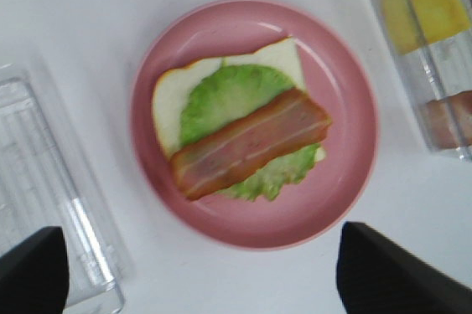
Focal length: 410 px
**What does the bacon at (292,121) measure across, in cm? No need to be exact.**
4 centimeters.

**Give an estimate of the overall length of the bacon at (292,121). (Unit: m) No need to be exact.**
0.13 meters.

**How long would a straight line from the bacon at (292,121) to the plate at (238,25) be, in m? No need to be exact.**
0.09 meters.

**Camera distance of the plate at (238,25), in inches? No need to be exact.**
14 inches.

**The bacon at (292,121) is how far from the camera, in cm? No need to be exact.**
33 centimeters.

